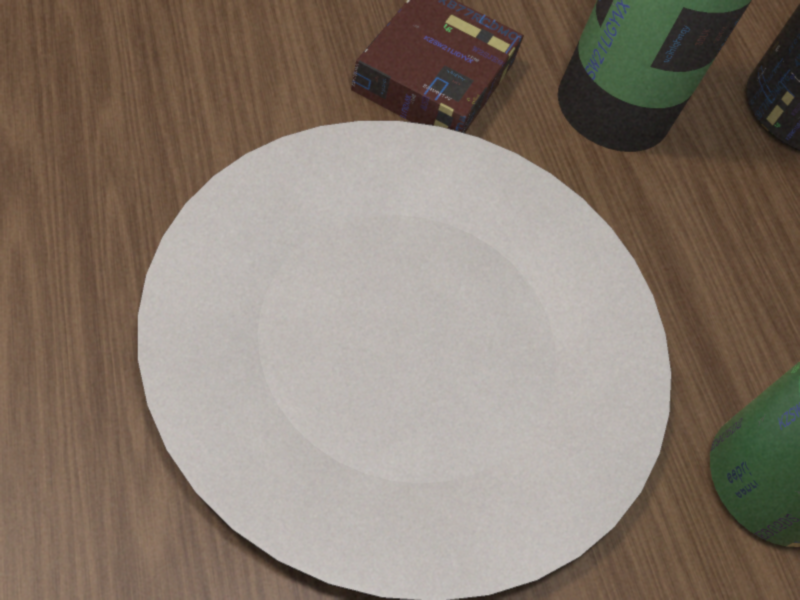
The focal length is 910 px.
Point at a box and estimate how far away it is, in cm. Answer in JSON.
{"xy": [436, 63], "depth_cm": 54.3}
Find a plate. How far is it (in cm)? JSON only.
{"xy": [404, 360], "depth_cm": 46.2}
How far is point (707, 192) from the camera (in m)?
0.563
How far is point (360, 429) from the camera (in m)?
0.439
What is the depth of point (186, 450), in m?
0.406
